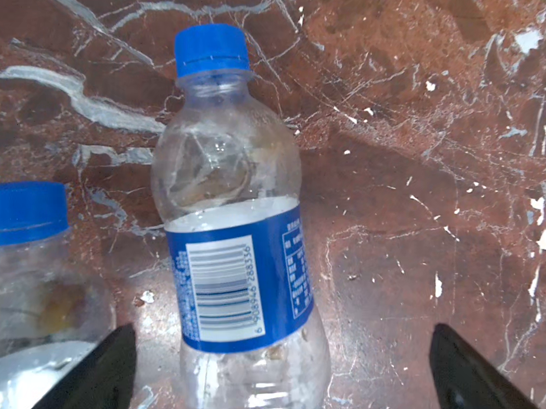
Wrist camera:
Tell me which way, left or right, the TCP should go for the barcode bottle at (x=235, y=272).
left
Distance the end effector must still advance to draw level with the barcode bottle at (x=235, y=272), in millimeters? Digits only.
25
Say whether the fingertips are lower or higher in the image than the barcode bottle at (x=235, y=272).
lower
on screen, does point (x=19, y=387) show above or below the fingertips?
below
